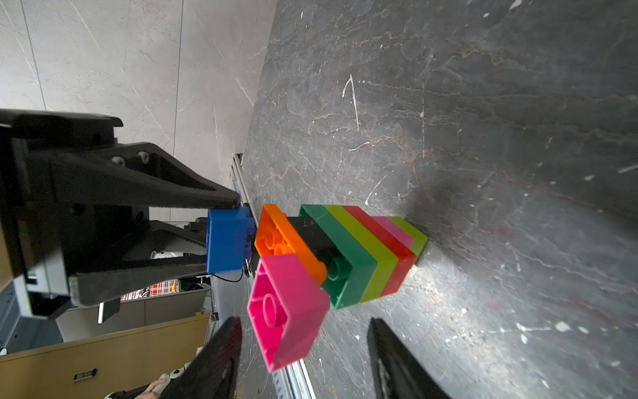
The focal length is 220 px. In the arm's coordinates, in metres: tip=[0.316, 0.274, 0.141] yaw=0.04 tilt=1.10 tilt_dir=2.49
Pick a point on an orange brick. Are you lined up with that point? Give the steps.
Orange brick: pixel (286, 238)
Spot straight below the gripper: (309, 328)
Gap right in the image ≈ -0.027 m
Gap up in the image ≈ 0.034 m
Image right, in the arm's axes = (cos(yaw), sin(yaw)) = (cos(0.04), sin(0.04)) = (0.999, 0.040)
Image up, in the arm's axes = (-sin(yaw), cos(yaw)) = (-0.040, 0.999)
Move = gap right × image right + gap up × image up = -0.027 × (0.999, 0.040) + 0.034 × (-0.040, 0.999) = (-0.028, 0.033) m
Goal = tip + move = (0.316, 0.274) + (-0.028, 0.033) = (0.288, 0.307) m
Distance to move = √((-0.028)² + 0.033²) = 0.043 m
Lined up (within 0.02 m)? 0.043 ≥ 0.02, so no
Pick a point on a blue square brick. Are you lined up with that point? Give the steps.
Blue square brick: pixel (226, 241)
Spot straight below the gripper: (309, 328)
Gap right in the image ≈ -0.047 m
Gap up in the image ≈ 0.032 m
Image right, in the arm's axes = (cos(yaw), sin(yaw)) = (cos(0.04), sin(0.04)) = (0.999, 0.040)
Image up, in the arm's axes = (-sin(yaw), cos(yaw)) = (-0.040, 0.999)
Move = gap right × image right + gap up × image up = -0.047 × (0.999, 0.040) + 0.032 × (-0.040, 0.999) = (-0.048, 0.030) m
Goal = tip + move = (0.316, 0.274) + (-0.048, 0.030) = (0.268, 0.304) m
Distance to move = √((-0.048)² + 0.030²) = 0.057 m
Lined up (within 0.02 m)? 0.057 ≥ 0.02, so no
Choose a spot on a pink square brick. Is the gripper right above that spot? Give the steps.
Pink square brick: pixel (286, 311)
Spot straight below the gripper: (309, 328)
Gap right in the image ≈ 0.007 m (measured in the arm's xy plane; from this camera angle, the point appears left of the landing spot)
Gap up in the image ≈ 0.011 m
Image right, in the arm's axes = (cos(yaw), sin(yaw)) = (cos(0.04), sin(0.04)) = (0.999, 0.040)
Image up, in the arm's axes = (-sin(yaw), cos(yaw)) = (-0.040, 0.999)
Move = gap right × image right + gap up × image up = 0.007 × (0.999, 0.040) + 0.011 × (-0.040, 0.999) = (0.007, 0.011) m
Goal = tip + move = (0.316, 0.274) + (0.007, 0.011) = (0.323, 0.285) m
Distance to move = √(0.007² + 0.011²) = 0.013 m
Lined up (within 0.02 m)? 0.013 < 0.02, so yes
